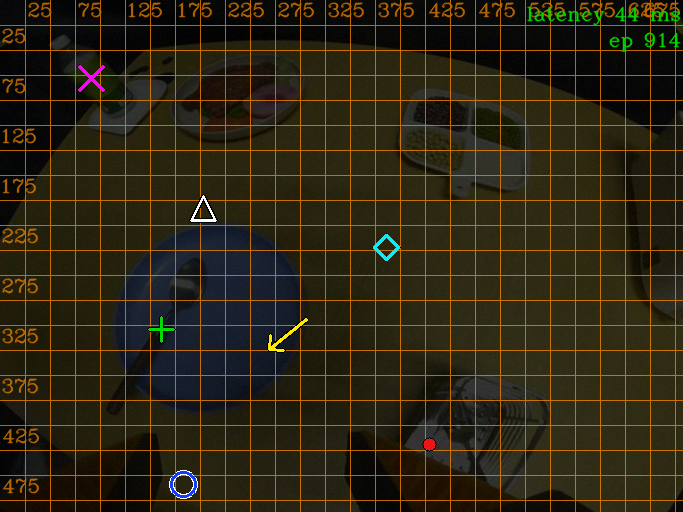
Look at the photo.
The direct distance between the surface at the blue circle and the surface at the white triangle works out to 349 millimeters.
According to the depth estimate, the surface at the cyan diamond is 381 millimeters from the camera.
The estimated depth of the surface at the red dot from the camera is 263 millimeters.
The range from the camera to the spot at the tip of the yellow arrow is 330 millimeters.
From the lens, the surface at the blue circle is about 276 millimeters away.
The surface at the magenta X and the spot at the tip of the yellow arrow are 529 millimeters apart.
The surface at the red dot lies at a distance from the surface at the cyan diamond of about 214 millimeters.
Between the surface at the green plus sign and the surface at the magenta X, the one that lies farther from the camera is the surface at the magenta X.
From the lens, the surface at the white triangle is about 419 millimeters away.
